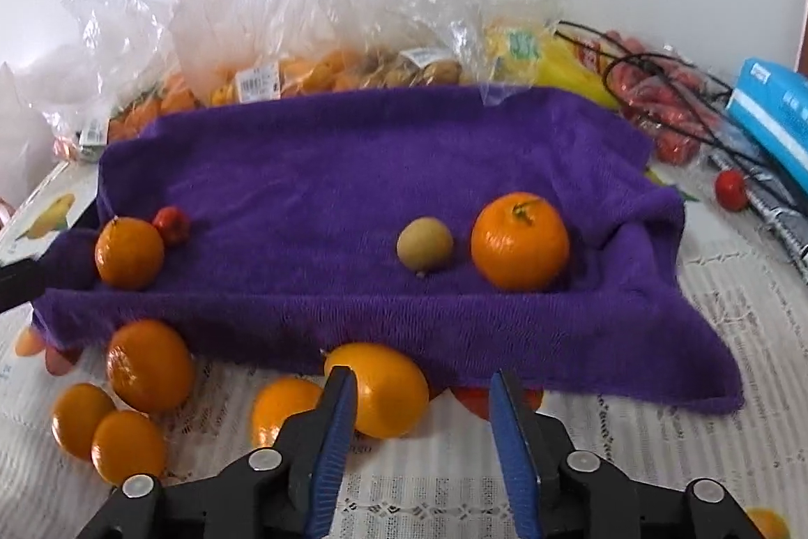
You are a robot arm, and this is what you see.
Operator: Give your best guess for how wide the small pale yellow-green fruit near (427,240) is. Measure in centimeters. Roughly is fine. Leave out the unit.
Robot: 3
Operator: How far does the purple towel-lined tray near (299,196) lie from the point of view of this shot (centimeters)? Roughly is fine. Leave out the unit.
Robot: 26
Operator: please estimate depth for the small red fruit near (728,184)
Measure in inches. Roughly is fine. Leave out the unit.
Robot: 9
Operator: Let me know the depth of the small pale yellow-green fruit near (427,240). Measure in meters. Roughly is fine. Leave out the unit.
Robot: 0.19
